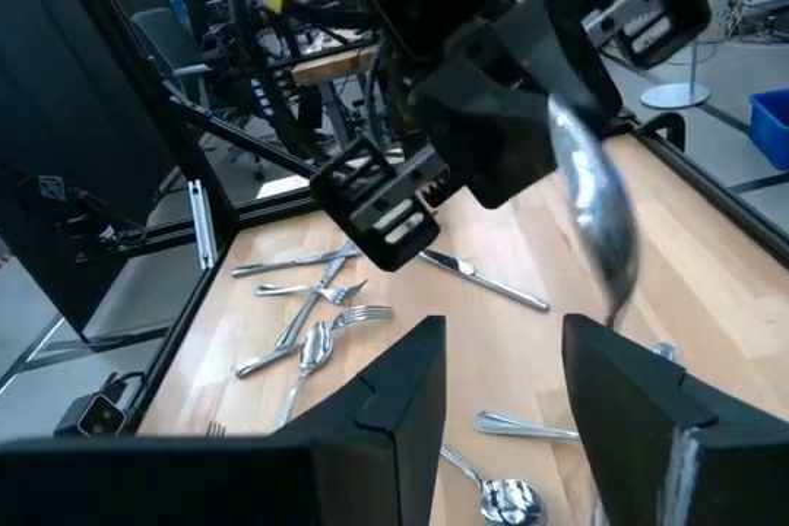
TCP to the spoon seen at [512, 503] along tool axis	162 millimeters
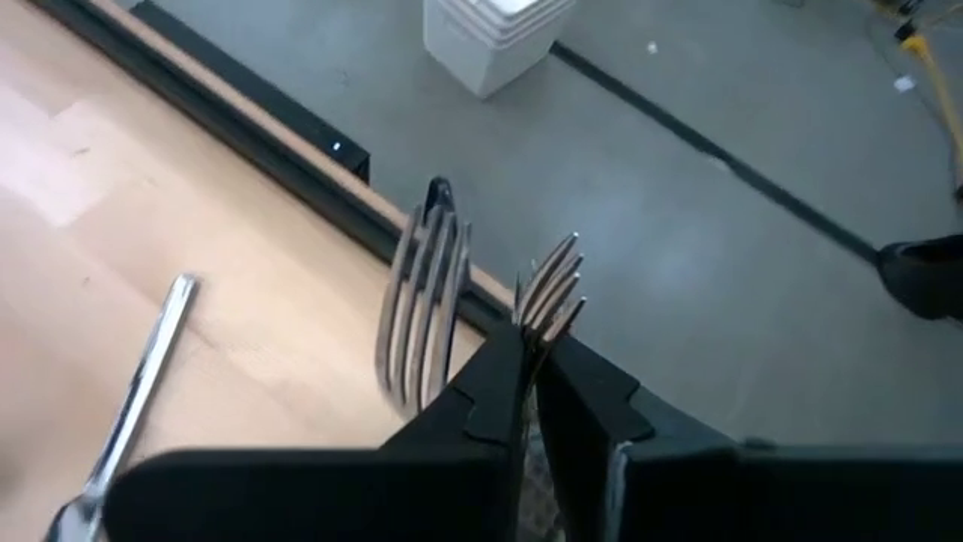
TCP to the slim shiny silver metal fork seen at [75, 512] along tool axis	78 millimeters
